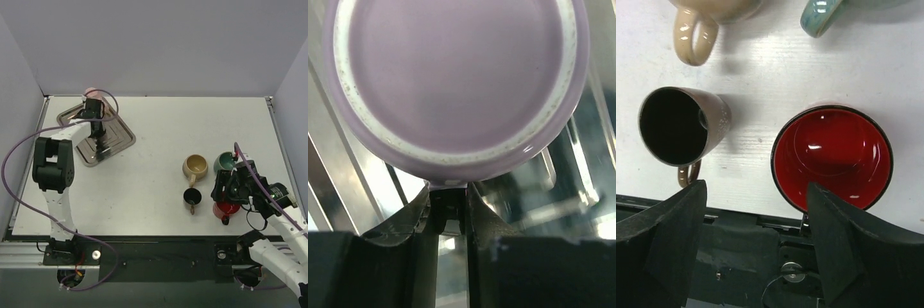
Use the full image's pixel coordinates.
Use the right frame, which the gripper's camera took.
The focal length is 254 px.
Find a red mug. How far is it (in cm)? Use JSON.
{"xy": [831, 159], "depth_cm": 26.6}
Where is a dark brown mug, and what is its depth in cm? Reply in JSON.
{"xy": [682, 127], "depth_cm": 26.3}
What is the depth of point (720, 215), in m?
0.33
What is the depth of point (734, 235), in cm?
32.8
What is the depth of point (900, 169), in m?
0.26
